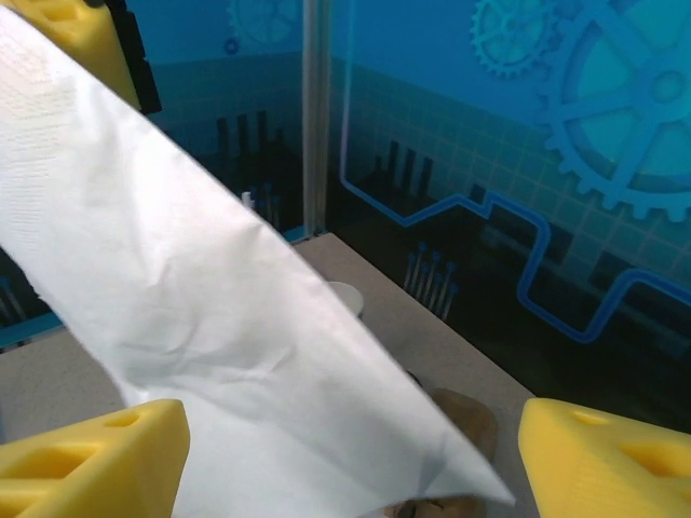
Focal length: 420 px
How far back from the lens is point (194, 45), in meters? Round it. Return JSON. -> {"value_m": 0.72}
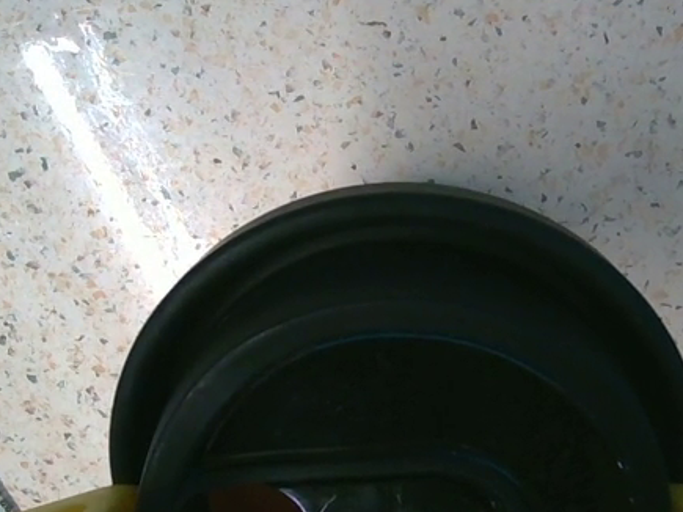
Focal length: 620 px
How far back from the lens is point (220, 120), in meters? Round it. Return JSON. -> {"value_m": 0.19}
